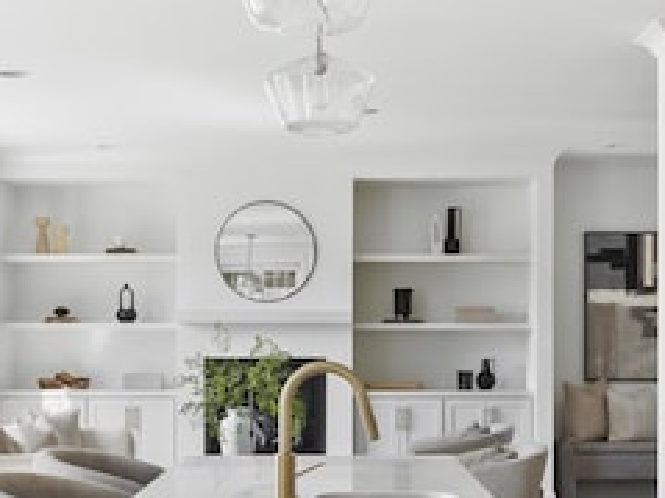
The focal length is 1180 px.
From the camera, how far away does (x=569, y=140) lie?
814 cm

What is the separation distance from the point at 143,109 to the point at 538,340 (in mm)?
3284

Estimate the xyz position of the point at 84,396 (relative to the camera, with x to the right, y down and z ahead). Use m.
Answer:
(-1.80, 1.08, 8.49)

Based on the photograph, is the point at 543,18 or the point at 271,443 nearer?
the point at 543,18

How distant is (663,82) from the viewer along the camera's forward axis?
200 inches

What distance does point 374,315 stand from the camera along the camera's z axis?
8.99 metres

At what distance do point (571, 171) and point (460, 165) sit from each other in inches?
37.9

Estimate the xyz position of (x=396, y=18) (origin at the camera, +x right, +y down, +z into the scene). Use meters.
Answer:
(0.27, -0.95, 5.02)

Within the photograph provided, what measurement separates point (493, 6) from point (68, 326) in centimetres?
493

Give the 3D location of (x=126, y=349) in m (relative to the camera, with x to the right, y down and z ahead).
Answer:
(-1.58, 0.77, 8.98)

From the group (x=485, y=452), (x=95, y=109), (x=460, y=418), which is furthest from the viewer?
(x=460, y=418)

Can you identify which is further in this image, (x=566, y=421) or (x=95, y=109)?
(x=566, y=421)

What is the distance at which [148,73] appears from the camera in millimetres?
6094

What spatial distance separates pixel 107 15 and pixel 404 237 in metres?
4.44

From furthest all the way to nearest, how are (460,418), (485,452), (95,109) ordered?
(460,418)
(95,109)
(485,452)

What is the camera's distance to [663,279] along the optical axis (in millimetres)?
4960

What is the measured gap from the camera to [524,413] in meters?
8.42

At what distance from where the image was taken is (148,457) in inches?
333

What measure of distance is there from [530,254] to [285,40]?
384 centimetres

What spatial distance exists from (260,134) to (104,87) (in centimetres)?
170

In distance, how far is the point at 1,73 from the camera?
6065 millimetres

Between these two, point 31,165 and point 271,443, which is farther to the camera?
point 31,165

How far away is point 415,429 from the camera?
27.4 ft
